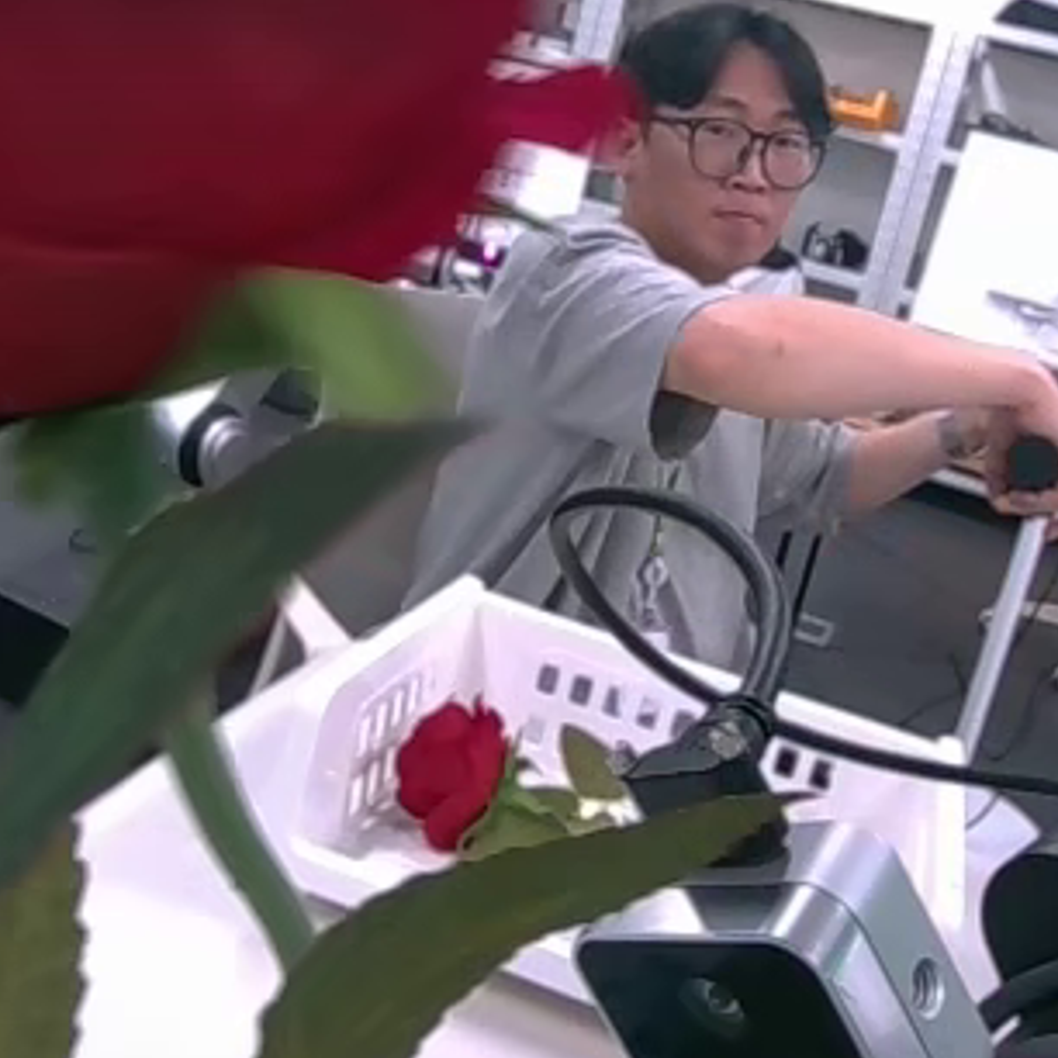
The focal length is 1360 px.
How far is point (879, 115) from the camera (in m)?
5.493
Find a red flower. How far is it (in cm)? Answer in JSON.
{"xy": [447, 772], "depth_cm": 81.0}
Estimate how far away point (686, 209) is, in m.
1.095
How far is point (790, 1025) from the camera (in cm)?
17.7
